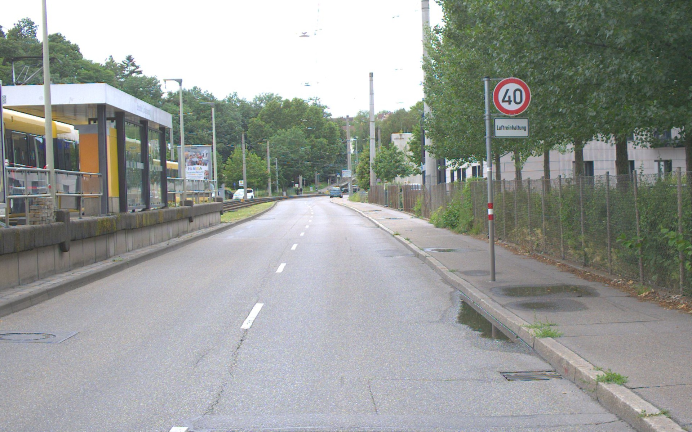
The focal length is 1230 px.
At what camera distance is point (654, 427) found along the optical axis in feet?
25.7

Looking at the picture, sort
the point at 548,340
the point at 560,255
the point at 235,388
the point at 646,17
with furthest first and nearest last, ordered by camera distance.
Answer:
the point at 560,255 → the point at 646,17 → the point at 548,340 → the point at 235,388

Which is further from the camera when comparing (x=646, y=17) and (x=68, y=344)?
(x=646, y=17)

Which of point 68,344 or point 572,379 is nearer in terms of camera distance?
point 572,379

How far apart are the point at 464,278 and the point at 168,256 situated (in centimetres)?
998

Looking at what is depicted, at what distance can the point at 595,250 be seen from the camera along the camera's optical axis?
2116 centimetres

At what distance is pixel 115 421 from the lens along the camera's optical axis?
869 cm

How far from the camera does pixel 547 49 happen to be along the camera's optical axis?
686 inches

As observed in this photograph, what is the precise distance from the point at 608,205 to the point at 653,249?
9.38 ft

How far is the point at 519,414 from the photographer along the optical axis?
9045 millimetres

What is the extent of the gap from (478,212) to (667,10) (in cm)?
2368

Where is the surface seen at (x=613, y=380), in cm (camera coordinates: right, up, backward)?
(208, -130, -952)

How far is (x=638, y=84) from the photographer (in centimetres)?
1614

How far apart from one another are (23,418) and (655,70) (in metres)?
9.56

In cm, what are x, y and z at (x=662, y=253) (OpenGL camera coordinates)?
(435, -57, -1683)

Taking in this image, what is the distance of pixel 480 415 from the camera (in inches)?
355

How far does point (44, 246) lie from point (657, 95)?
9.45 m

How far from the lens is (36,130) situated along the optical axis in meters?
29.5

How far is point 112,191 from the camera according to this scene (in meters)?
26.0

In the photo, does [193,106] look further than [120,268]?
Yes

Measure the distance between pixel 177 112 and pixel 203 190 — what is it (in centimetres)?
838

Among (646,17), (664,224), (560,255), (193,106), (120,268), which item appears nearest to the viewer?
(646,17)

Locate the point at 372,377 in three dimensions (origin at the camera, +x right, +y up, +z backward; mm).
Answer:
(254, -1431, -10699)
